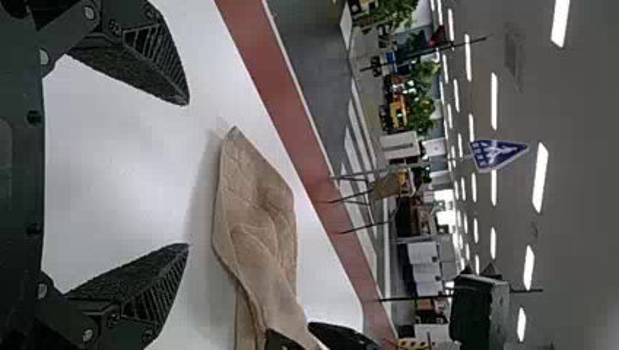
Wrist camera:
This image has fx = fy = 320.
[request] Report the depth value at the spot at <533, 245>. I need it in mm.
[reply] 5304 mm
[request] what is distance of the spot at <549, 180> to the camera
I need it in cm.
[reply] 433.4 cm
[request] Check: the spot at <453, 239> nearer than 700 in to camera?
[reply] Yep
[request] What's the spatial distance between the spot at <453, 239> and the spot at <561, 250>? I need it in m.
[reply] 4.991 m
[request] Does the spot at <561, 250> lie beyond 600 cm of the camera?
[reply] Nope
